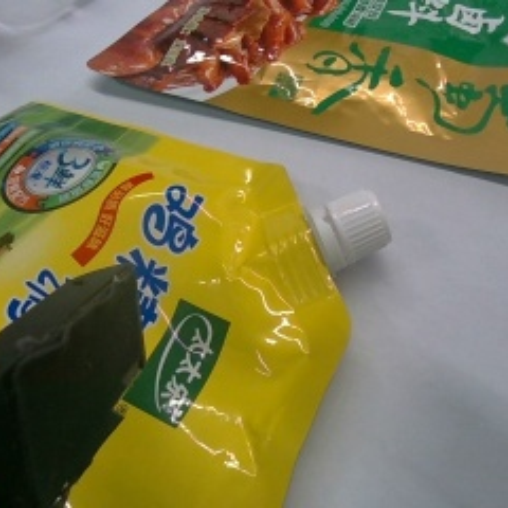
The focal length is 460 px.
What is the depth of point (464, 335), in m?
0.140
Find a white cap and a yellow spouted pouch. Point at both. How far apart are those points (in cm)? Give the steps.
White cap: pixel (352, 233), depth ≈ 13.4 cm
Yellow spouted pouch: pixel (62, 195), depth ≈ 15.7 cm
Gap in the image plane ≈ 9.8 cm
Depth gap = 15.7 - 13.4 = 2.3 cm
Straight-line distance = sqrt(gap in the image plane^2 + depth gap^2) = sqrt(9.8^2 + 2.3^2) = 10.1 cm
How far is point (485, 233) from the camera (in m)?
0.157
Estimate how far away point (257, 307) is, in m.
0.133
